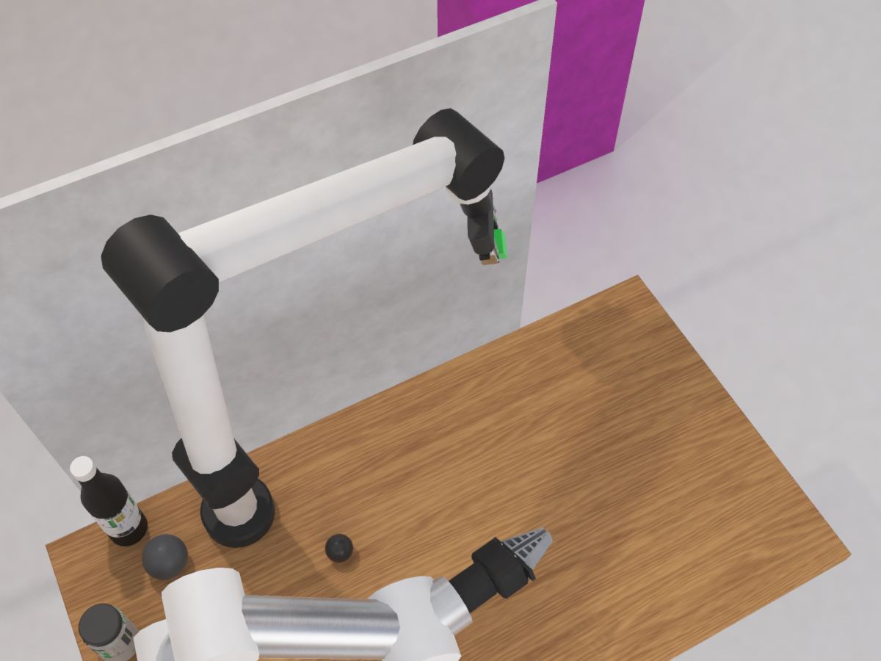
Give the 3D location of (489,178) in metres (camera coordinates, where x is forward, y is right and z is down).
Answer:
(1.320, 0.065, -0.202)

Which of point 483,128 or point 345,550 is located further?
point 483,128

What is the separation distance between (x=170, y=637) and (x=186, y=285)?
45.4 centimetres

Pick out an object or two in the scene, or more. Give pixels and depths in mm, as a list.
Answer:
- jar (108, 632): 1354 mm

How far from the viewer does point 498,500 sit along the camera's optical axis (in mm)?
1560

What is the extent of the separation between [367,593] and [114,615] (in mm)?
357

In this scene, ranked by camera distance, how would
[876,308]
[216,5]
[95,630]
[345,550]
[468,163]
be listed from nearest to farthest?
1. [468,163]
2. [95,630]
3. [345,550]
4. [876,308]
5. [216,5]

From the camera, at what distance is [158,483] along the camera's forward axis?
2283 mm

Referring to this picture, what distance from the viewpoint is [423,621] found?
126.2cm

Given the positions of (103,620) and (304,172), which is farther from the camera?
(304,172)

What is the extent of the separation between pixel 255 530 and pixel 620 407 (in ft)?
2.028

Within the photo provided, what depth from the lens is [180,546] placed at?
1471 millimetres

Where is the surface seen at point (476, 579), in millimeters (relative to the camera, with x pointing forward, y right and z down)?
(1311, 48, 327)

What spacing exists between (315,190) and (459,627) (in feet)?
1.938

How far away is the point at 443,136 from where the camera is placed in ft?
4.209

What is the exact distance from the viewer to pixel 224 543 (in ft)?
4.955

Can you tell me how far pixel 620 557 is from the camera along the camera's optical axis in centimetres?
151.1

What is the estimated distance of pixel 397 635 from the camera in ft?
4.124
